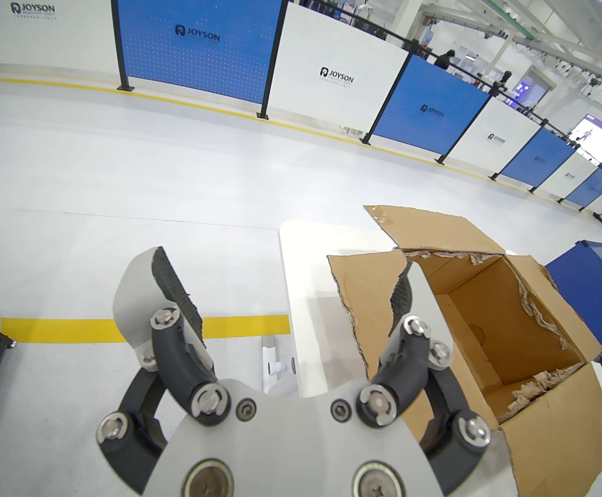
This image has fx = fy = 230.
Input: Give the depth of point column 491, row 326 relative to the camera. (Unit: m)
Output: 0.47 m.
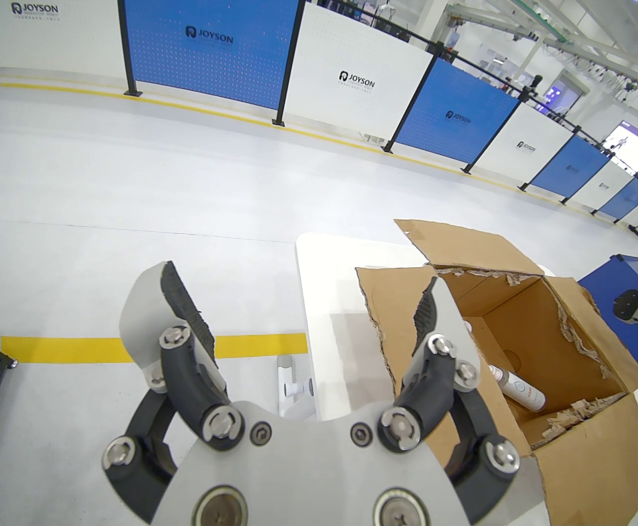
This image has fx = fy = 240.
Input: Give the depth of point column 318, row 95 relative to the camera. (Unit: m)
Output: 2.48 m.
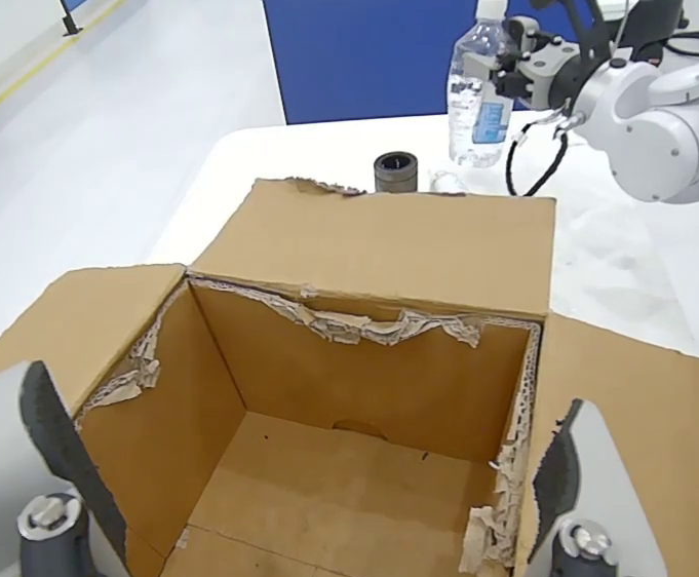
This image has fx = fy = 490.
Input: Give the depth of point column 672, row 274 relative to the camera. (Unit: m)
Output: 1.46 m.
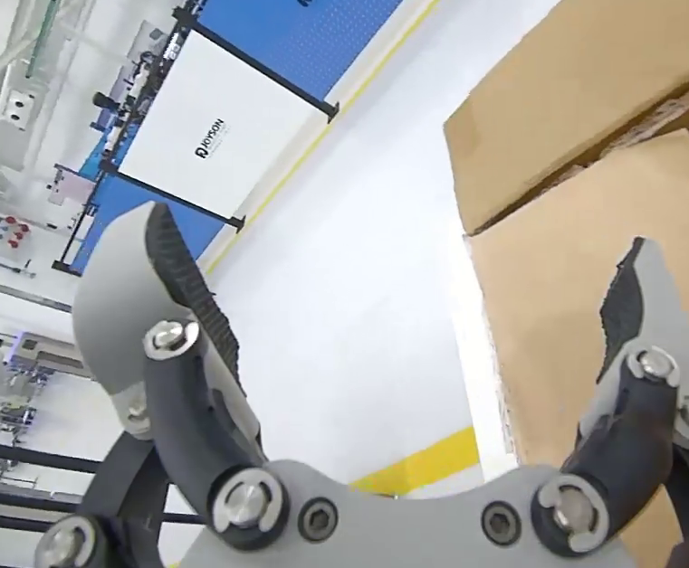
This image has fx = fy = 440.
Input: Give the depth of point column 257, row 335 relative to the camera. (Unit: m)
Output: 2.68 m.
